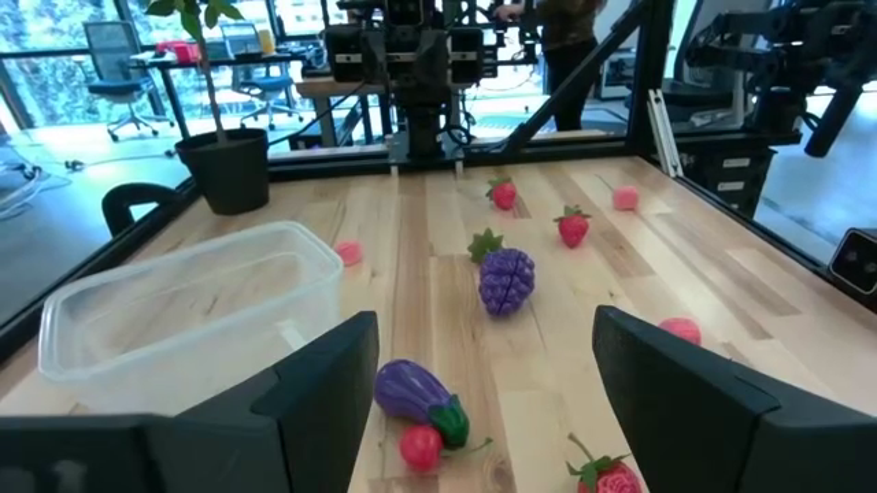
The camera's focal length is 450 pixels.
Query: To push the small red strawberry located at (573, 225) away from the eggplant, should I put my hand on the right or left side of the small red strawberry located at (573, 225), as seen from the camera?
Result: Left
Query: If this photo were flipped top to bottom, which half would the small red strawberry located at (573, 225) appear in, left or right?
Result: Right
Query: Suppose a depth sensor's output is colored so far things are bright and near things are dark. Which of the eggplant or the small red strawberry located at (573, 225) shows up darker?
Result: The eggplant
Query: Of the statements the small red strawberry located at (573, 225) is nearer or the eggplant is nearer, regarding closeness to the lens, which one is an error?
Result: The small red strawberry is nearer
